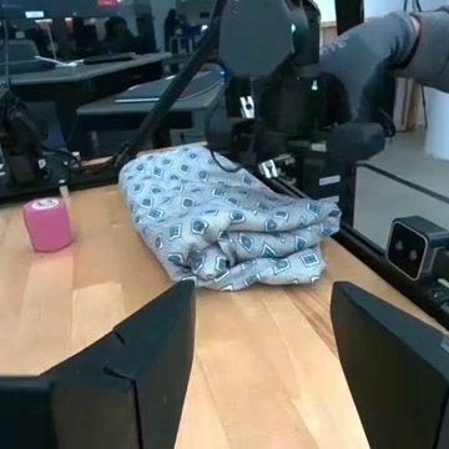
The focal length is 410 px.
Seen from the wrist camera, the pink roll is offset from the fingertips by 21 cm to the left.
